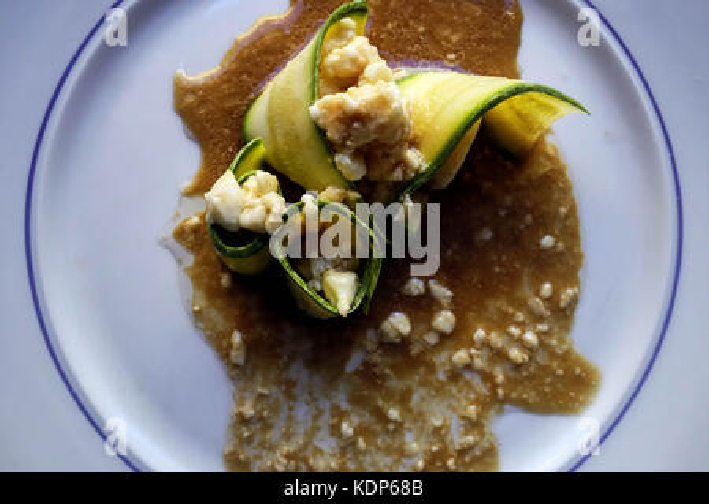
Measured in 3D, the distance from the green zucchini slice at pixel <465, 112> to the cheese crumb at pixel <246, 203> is 8.0cm.
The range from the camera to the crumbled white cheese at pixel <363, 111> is 31.5cm.
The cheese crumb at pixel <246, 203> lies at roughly 32.5cm from the camera.
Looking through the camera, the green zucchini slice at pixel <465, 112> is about 32.7cm away.
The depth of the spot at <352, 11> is 33.4cm.
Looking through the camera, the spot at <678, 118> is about 37.1cm away.
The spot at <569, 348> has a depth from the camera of 36.6cm.
